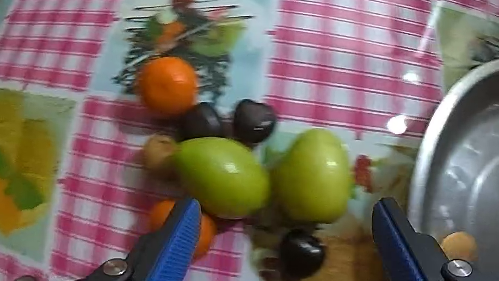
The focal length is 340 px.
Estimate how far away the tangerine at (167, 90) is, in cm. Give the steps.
True span ≈ 3.3 cm
Opposite edges: (167, 56), (167, 115)
Span in the image = 115 - 56 = 59 px
Depth = focal length × true span / span in the image = 340 × 3.3 / 59 = 19.0 cm
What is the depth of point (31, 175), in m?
0.18
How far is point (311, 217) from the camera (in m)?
0.16
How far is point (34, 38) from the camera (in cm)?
21.0
